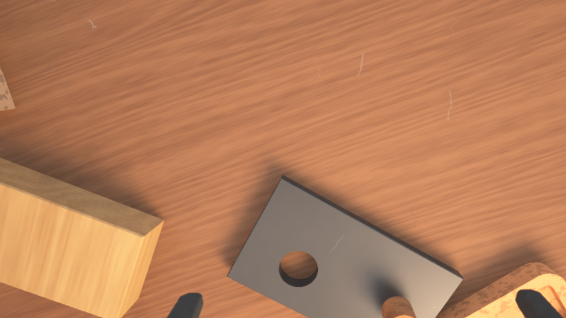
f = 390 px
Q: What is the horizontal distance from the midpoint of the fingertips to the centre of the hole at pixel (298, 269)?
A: 4.7 cm
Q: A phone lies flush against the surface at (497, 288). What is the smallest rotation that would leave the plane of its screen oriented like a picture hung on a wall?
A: 0°
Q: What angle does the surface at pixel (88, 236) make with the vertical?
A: 90°
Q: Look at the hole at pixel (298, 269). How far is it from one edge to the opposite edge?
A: 2.2 cm
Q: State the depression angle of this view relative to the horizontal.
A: 79°
